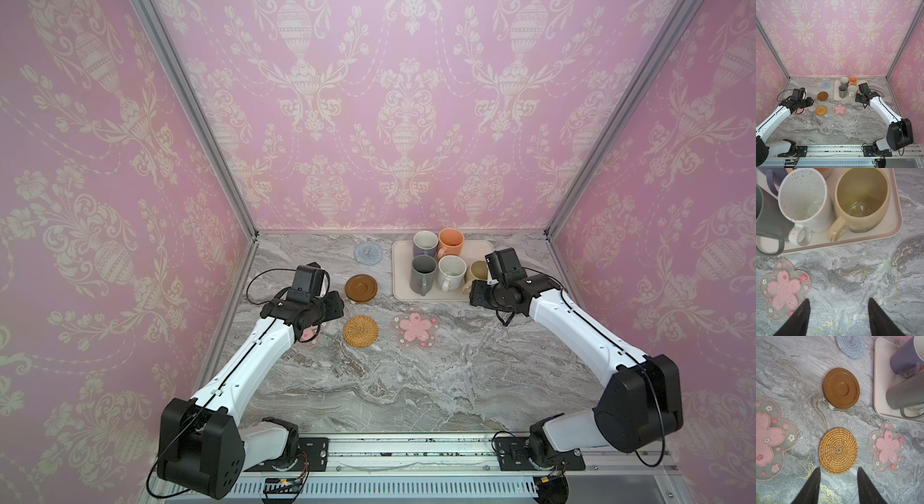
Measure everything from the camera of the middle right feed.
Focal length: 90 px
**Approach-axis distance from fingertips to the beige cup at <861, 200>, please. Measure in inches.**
About 7.3 inches.

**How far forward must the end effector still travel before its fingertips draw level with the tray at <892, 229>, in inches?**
Around 6.1 inches to go.

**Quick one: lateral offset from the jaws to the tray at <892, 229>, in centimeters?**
Around 12.8 centimeters right.

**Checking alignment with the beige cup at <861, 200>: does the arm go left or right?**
Right, no doubt.

